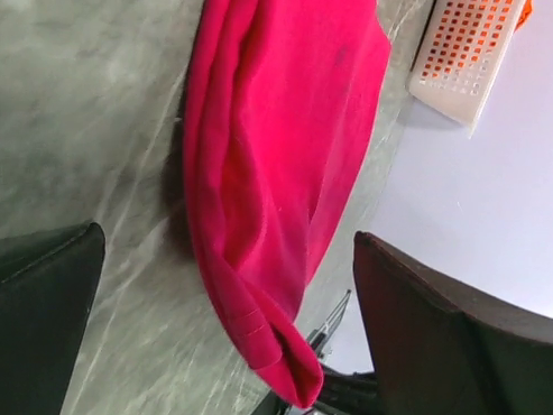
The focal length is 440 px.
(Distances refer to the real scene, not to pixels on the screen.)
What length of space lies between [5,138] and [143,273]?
94 millimetres

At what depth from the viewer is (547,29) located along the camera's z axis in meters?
0.744

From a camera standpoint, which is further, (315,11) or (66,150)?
(315,11)

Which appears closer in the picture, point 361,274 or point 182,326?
point 361,274

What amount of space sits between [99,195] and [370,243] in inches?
3.50

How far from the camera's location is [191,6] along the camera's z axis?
0.493ft

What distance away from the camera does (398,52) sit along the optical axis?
1.667ft

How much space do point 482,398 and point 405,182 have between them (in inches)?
32.64

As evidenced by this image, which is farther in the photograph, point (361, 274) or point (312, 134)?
point (312, 134)

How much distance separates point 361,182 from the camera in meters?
0.594

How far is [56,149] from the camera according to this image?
0.394 ft

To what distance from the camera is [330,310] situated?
0.768 meters

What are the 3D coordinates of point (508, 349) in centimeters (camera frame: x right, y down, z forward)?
(3.3, 2.0, 6.5)

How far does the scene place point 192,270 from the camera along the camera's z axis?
0.750 ft

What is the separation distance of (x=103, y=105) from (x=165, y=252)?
0.276 feet

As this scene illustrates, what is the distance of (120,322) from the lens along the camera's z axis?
184 millimetres

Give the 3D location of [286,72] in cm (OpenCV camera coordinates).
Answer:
(0.4, -5.9, 19.0)

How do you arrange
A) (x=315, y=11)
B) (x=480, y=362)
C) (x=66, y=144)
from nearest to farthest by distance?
1. (x=480, y=362)
2. (x=66, y=144)
3. (x=315, y=11)

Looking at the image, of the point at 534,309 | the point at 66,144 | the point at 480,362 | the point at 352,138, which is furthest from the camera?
the point at 534,309

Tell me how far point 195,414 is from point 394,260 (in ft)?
0.851

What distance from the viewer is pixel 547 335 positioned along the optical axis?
71 mm

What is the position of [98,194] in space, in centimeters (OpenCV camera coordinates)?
(-6.0, -0.4, 14.2)

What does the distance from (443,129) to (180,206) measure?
2.427ft
